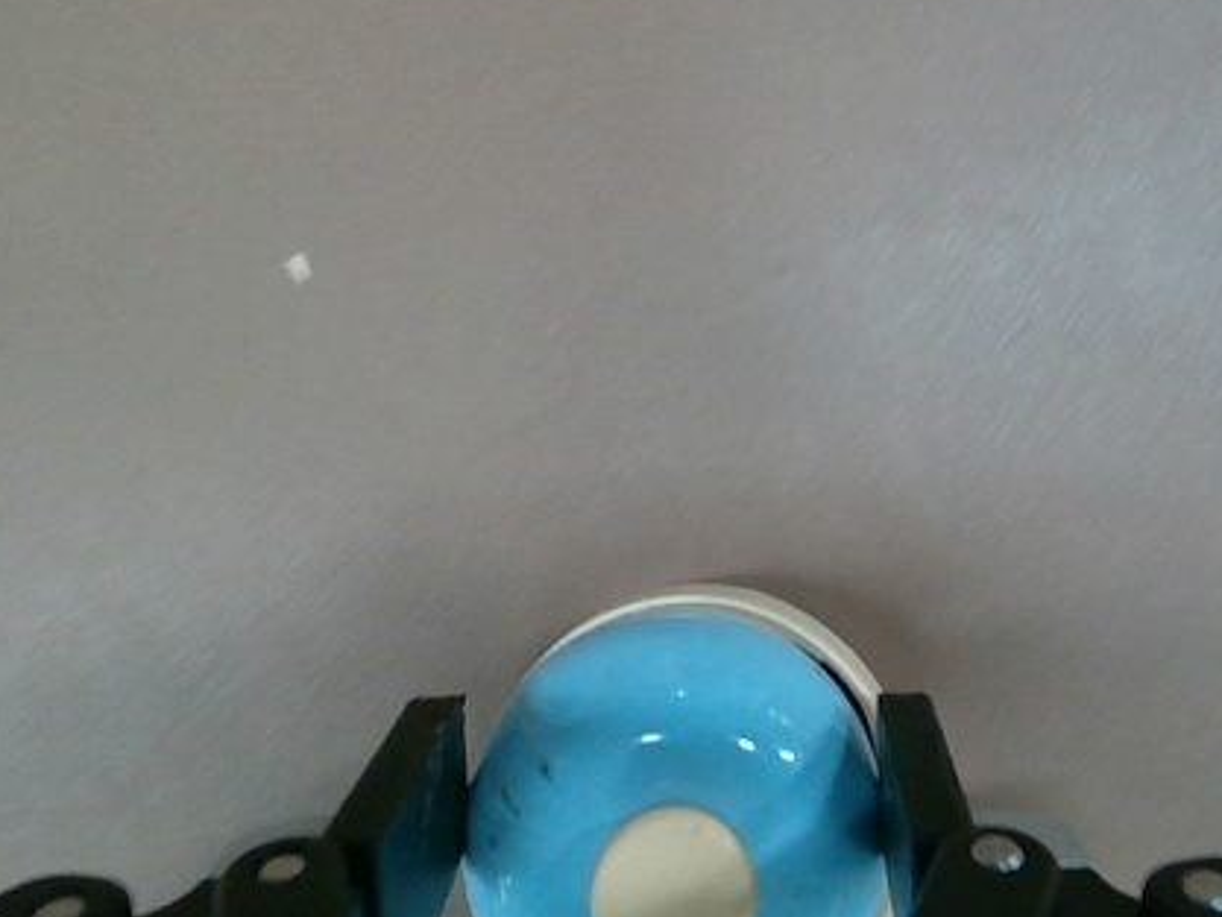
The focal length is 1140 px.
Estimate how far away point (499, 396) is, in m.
0.185
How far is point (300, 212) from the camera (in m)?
0.192
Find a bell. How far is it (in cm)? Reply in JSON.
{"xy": [675, 845], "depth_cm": 12.9}
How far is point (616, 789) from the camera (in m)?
0.132
